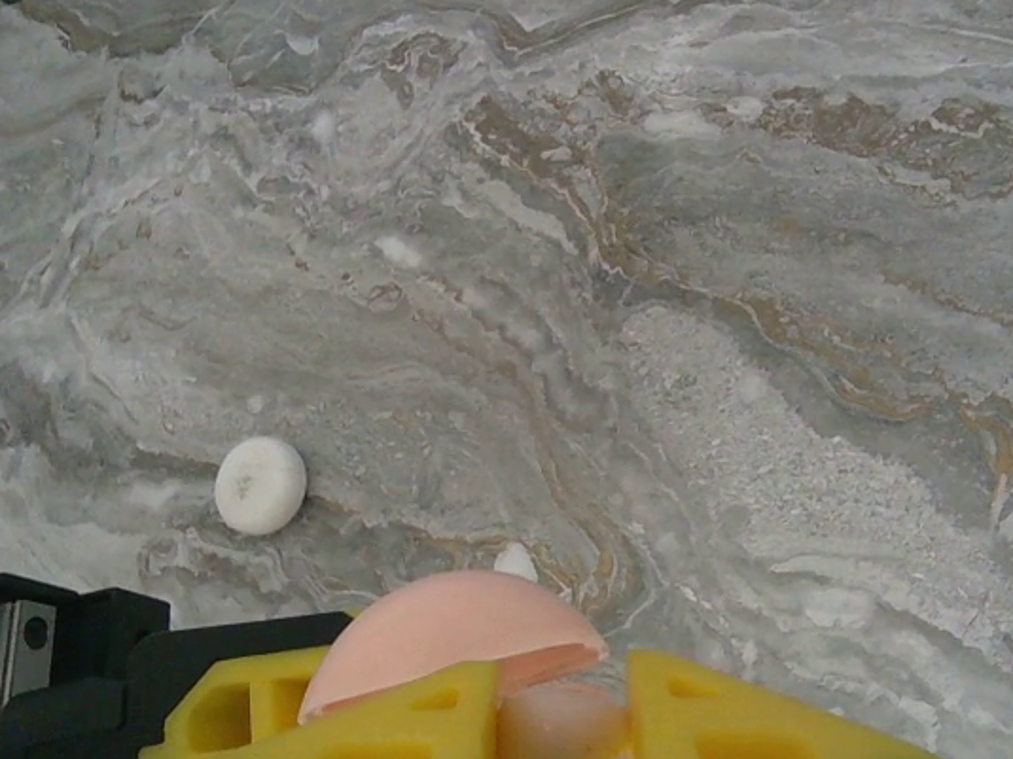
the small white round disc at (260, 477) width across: 5 cm
